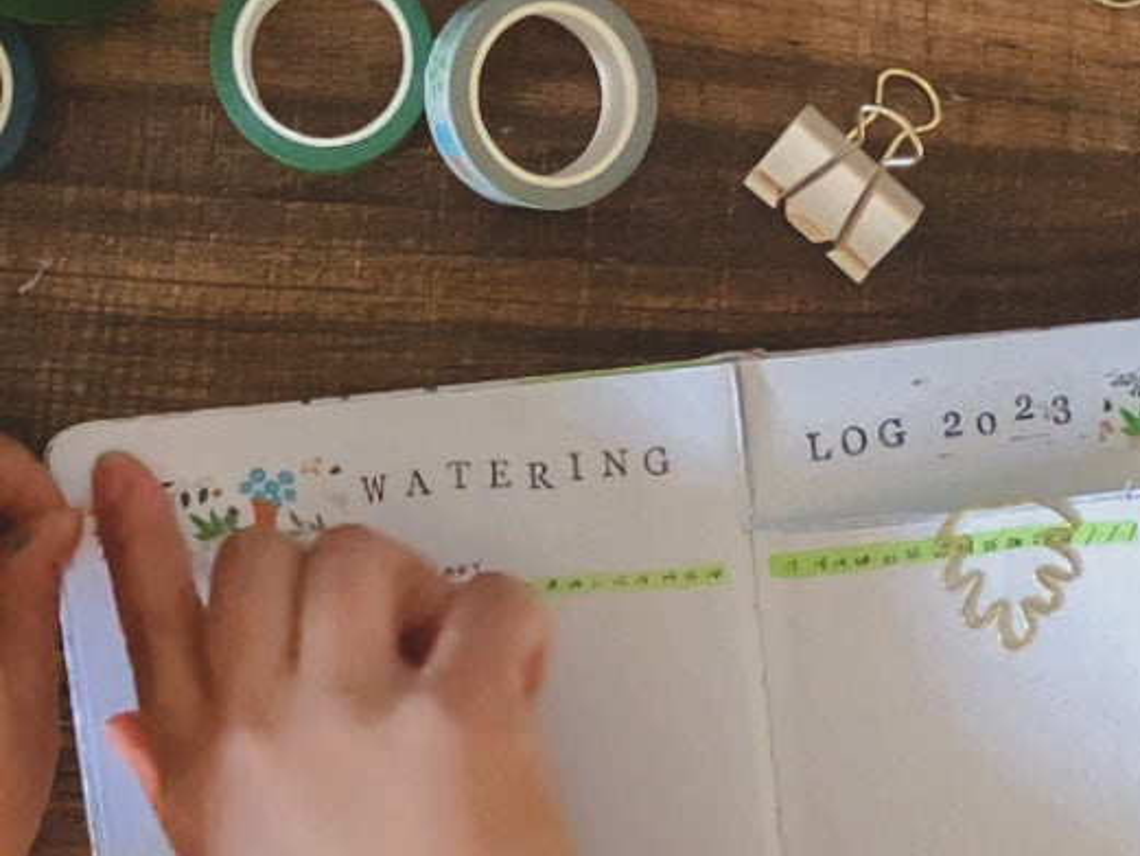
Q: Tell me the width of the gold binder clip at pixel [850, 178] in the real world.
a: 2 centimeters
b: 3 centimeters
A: b: 3 centimeters
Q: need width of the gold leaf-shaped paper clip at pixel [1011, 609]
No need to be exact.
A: 3 centimeters.
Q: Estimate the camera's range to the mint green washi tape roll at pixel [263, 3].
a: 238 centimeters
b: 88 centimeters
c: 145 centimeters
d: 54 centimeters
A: d: 54 centimeters
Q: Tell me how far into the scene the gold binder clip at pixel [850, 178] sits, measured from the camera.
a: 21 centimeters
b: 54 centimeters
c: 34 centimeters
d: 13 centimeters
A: b: 54 centimeters
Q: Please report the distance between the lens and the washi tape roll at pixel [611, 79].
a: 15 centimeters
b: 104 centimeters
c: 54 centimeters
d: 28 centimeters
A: c: 54 centimeters
